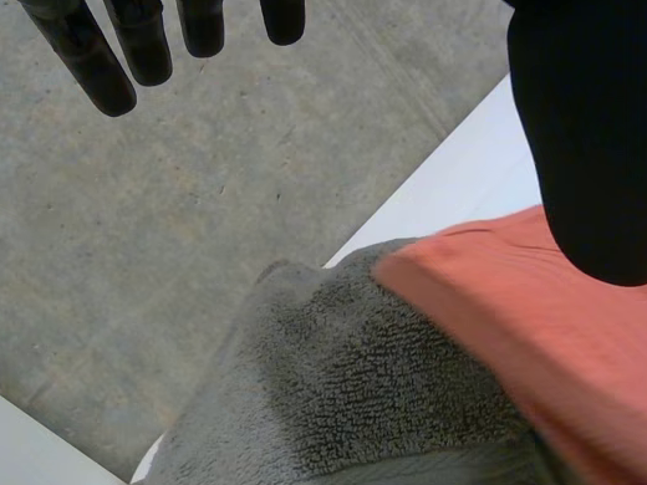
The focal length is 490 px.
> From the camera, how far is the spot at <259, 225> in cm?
56.3 cm
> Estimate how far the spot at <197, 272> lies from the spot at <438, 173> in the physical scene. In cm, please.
29.6 cm
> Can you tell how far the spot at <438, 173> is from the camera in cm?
55.9 cm
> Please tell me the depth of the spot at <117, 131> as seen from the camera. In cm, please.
49.9 cm
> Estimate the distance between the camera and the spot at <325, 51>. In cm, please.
55.6 cm
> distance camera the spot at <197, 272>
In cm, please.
54.8 cm
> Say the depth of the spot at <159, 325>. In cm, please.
54.4 cm
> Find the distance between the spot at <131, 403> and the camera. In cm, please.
54.8 cm
